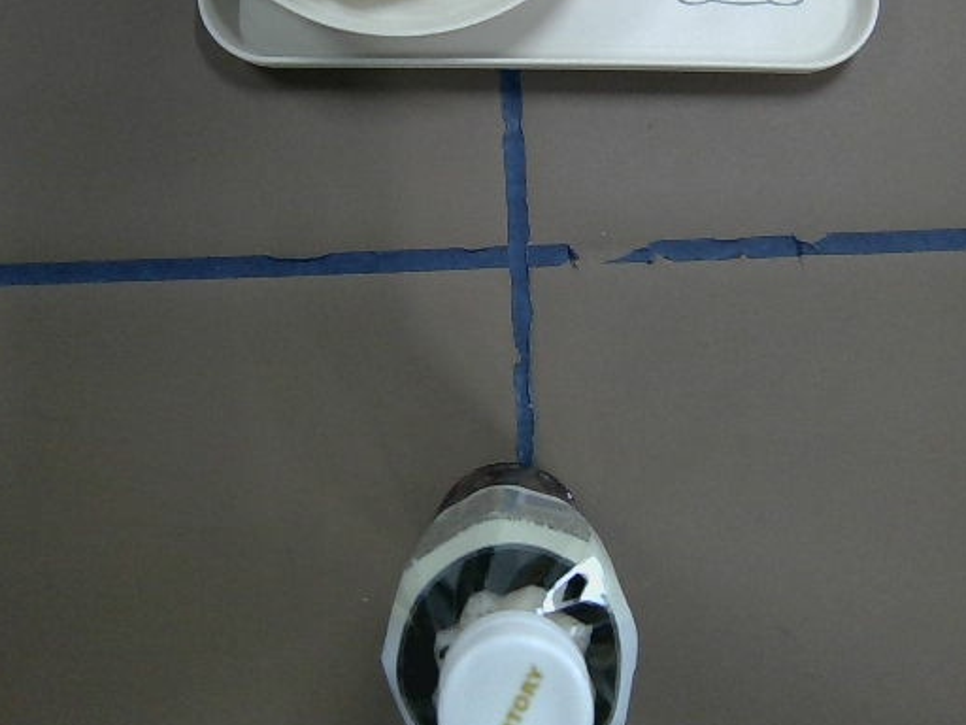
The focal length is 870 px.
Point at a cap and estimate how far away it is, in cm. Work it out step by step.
Pixel: (514, 676)
Endpoints: (442, 674), (587, 674)
Apparent span = 587 - 442 = 145 px
Physical span: about 2.8 cm
Distance from the camera = focal length * physical span / apparent span = 870 * 2.8 / 145 = 16.8 cm
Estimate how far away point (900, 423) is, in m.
0.383
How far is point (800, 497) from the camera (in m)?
0.379
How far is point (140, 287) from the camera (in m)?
0.390
